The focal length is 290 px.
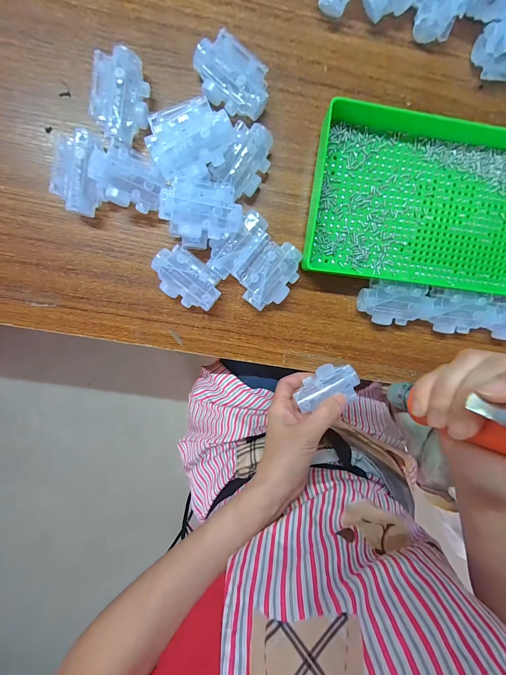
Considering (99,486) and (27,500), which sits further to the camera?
(99,486)

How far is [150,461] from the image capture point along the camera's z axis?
61.30 inches

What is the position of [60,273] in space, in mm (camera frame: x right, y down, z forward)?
(-196, -65, 292)

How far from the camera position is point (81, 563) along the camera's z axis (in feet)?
4.346

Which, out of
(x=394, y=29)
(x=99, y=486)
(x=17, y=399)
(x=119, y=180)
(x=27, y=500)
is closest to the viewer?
(x=119, y=180)

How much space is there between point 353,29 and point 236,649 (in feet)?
1.616

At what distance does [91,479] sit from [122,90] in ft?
5.287

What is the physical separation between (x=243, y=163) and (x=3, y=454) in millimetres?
1436

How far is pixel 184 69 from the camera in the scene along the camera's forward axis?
0.887ft

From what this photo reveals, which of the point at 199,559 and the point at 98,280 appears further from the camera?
the point at 98,280

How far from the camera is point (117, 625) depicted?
0.769ft

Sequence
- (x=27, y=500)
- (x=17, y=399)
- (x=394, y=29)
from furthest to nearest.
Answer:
(x=27, y=500)
(x=17, y=399)
(x=394, y=29)

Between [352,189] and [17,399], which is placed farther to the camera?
[17,399]

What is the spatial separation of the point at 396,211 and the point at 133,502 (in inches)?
67.92

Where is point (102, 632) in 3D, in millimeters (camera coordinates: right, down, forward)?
(-123, 241, 234)

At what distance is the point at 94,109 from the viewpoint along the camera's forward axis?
248 millimetres

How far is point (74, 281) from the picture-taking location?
0.293 metres

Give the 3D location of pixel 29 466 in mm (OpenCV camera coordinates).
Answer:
(-948, 546, 1216)

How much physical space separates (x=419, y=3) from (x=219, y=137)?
0.228m

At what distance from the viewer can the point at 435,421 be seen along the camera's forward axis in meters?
0.183

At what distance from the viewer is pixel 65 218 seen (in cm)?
28.5

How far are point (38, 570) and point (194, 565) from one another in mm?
1556

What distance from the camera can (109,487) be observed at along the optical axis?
1.447 meters
